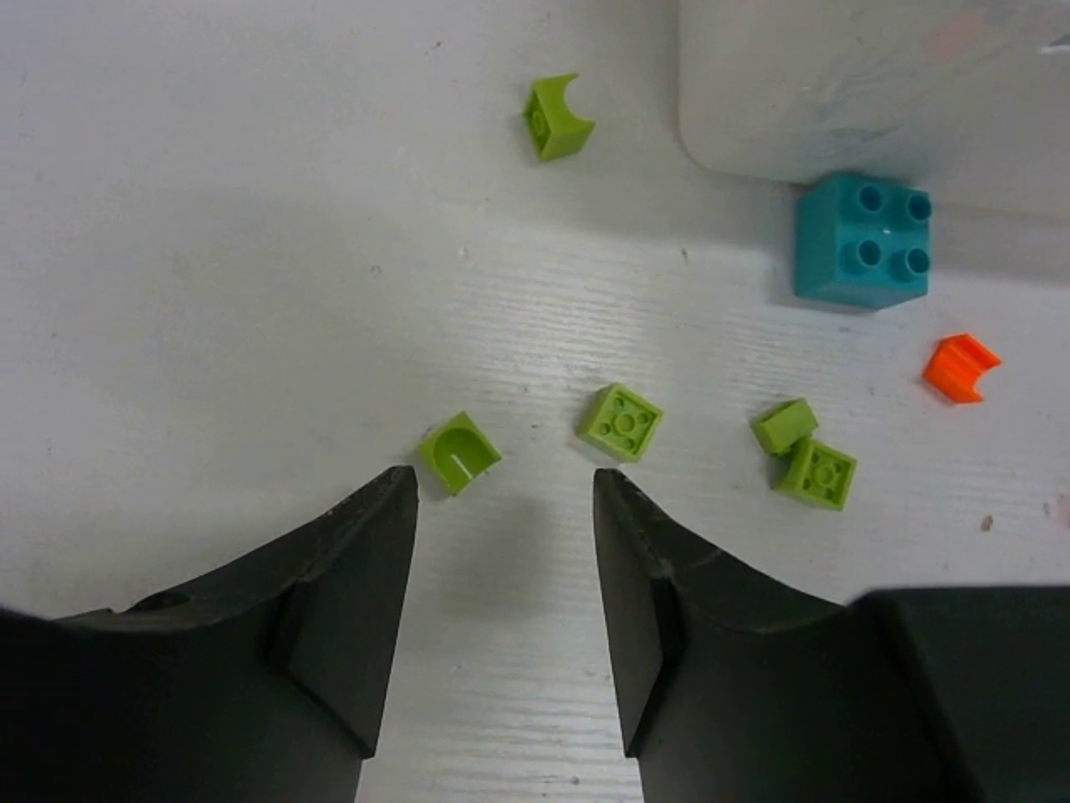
Measured in real life, the longer item of the lime-green brick located at x=622, y=422 and the teal lego located at x=863, y=258 is the teal lego.
Horizontally in the image, the orange lego located at x=960, y=360 is, relative to the lime-green brick located at x=622, y=422, to the right.
Horizontal move in the image needed to bring the lime-green brick located at x=622, y=422 to the teal lego located at x=863, y=258: right.
Toward the lime-green brick located at x=622, y=422, the teal lego located at x=863, y=258 must move in the image in this vertical direction: down.
